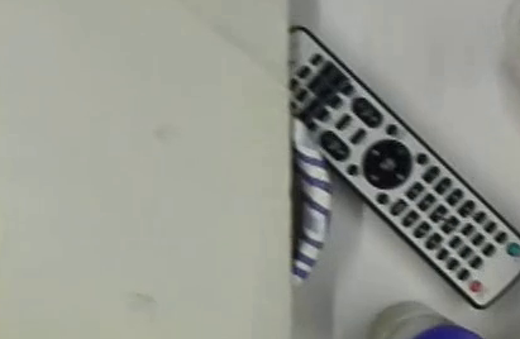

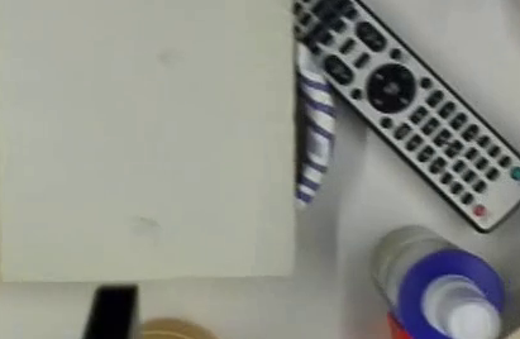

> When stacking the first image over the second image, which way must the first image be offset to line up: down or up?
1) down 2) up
2
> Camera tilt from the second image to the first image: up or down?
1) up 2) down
1
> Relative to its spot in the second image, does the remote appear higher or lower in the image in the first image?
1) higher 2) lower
2
